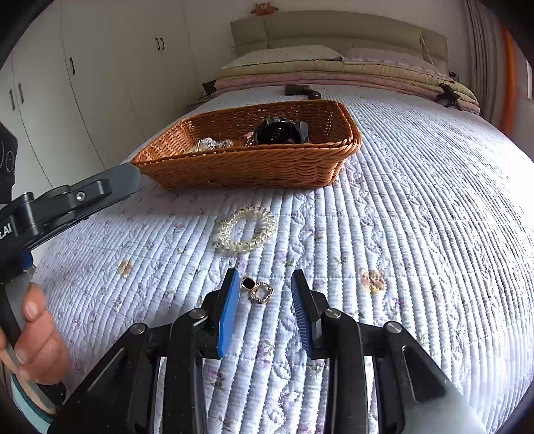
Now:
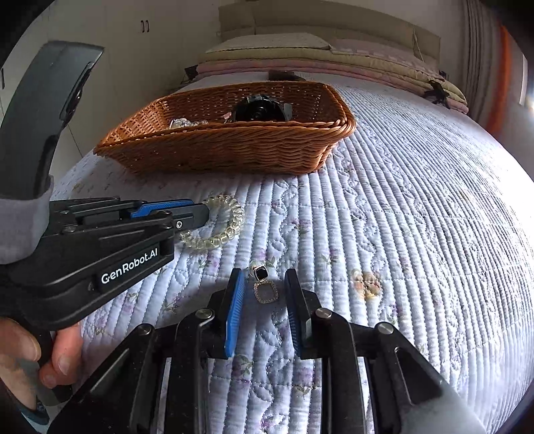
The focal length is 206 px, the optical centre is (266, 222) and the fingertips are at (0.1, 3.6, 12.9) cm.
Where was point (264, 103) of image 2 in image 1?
[282, 125]
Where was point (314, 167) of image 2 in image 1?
[328, 181]
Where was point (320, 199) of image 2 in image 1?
[333, 209]
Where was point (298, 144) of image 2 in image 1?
[312, 162]
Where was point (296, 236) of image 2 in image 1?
[312, 241]
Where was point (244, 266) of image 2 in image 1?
[268, 266]
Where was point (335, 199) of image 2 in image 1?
[346, 209]
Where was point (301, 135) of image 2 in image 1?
[314, 155]
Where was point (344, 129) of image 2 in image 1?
[350, 148]
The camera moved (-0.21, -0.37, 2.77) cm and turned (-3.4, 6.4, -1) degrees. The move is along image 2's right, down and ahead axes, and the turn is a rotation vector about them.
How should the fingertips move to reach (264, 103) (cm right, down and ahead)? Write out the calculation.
Match in image 1: (282, 125)
Lens distortion: too large to triangulate
Depth ~ 19.3 cm
Right of the camera ~ -0.2 cm
Down from the camera ~ -12.6 cm
Offset = (right, down, depth) - fingertips = (-0.2, -12.6, 19.3) - (0.1, 3.6, 12.9) = (-0.3, -16.2, 6.4) cm
Between the fingers? no
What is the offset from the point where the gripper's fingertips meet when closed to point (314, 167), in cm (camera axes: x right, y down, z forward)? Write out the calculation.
Match in image 1: (328, 181)
Lens distortion: small
Corrected for the turn = (328, 181) rotated by (3.4, -6.4, 1) degrees = (305, 170)
Disparity in x = 305 - 314 = -9 px, too small to triangulate
Depth ~ 18.8 cm
Right of the camera ~ 4.7 cm
Down from the camera ~ -5.3 cm
Offset = (right, down, depth) - fingertips = (4.7, -5.3, 18.8) - (0.1, 3.6, 12.9) = (4.6, -8.9, 5.9) cm
Between the fingers? no
